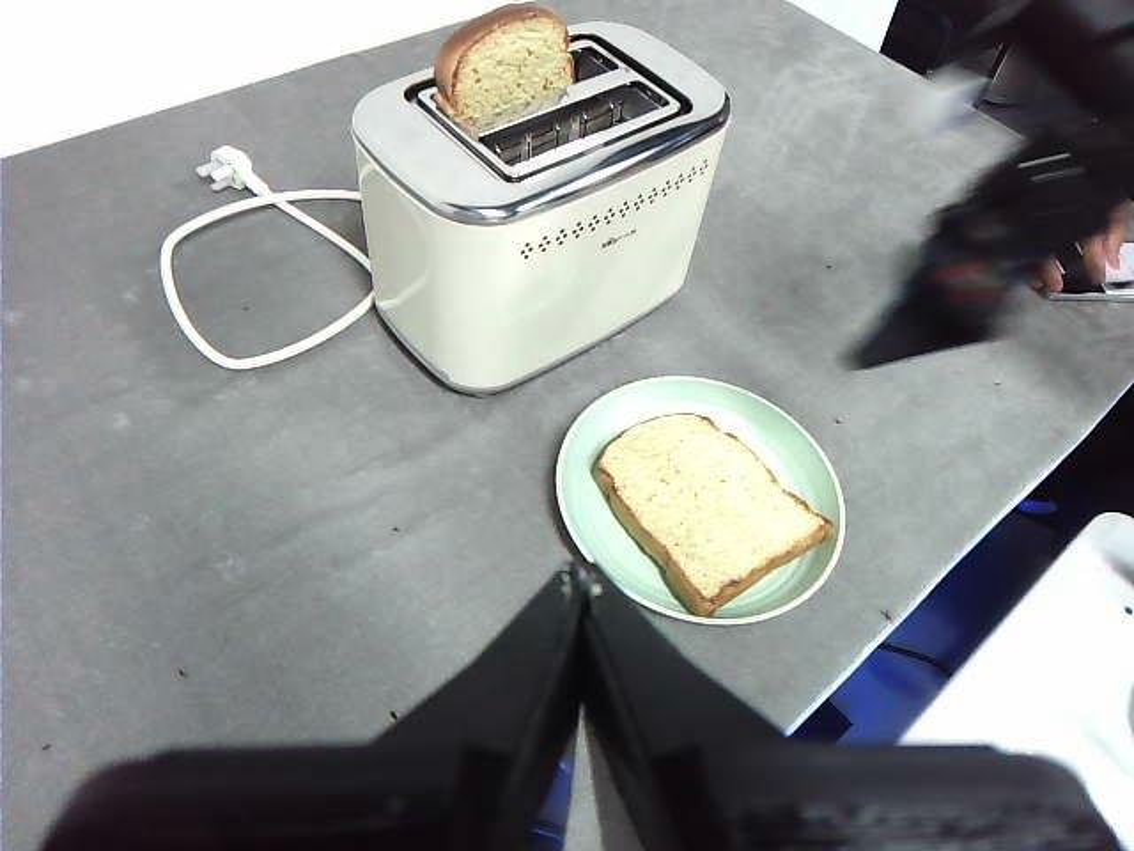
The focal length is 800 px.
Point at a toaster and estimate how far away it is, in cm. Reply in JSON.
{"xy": [534, 249], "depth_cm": 49.5}
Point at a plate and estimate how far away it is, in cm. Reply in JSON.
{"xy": [594, 435], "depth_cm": 58.7}
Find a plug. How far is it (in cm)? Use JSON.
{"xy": [227, 169], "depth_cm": 70.6}
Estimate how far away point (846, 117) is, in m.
0.90
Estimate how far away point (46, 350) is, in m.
0.59
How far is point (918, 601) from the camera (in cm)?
54.2
